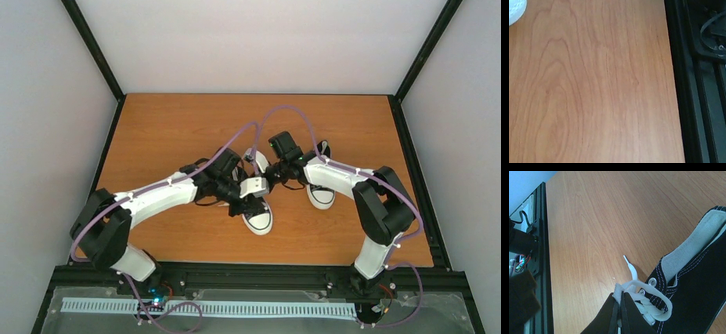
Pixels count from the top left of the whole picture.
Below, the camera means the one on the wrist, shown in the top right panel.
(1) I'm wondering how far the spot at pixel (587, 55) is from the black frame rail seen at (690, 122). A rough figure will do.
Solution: 134 millimetres
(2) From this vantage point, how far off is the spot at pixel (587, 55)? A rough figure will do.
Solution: 276 millimetres
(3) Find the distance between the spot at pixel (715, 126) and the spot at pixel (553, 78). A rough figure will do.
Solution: 183 millimetres
